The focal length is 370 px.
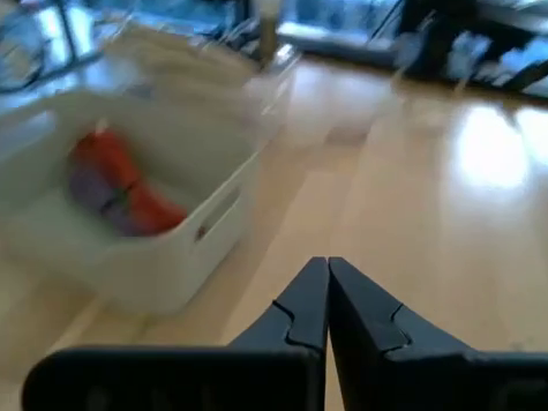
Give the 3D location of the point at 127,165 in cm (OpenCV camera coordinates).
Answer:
(-12.8, -3.5, 33.3)

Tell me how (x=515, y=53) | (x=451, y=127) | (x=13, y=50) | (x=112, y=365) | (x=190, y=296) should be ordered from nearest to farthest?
(x=112, y=365) < (x=190, y=296) < (x=451, y=127) < (x=515, y=53) < (x=13, y=50)

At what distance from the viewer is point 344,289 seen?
0.270 feet

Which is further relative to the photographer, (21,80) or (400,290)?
(21,80)

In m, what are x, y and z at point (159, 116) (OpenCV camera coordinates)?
(-0.099, -0.078, 0.330)

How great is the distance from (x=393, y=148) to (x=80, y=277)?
0.368 m

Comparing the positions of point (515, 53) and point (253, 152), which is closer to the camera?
point (253, 152)

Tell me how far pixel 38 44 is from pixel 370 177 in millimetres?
2646

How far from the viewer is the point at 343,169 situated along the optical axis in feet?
1.369

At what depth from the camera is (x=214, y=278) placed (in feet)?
0.953

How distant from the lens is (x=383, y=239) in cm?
33.4

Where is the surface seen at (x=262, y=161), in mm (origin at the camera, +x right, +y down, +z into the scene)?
(-12, -50, 420)

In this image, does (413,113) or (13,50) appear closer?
(413,113)

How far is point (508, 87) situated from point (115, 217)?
2.139 ft

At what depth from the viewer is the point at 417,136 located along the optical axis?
0.490 metres

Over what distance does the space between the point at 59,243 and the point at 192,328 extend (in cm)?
10.0

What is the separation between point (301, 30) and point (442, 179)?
51.6 centimetres

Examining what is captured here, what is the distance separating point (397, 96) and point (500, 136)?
165 mm

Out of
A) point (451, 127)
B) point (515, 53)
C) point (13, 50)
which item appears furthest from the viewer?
point (13, 50)

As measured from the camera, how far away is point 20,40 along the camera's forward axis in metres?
2.263

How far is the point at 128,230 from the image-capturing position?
0.974 ft

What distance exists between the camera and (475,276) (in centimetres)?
30.5

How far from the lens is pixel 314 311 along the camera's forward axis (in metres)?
0.071
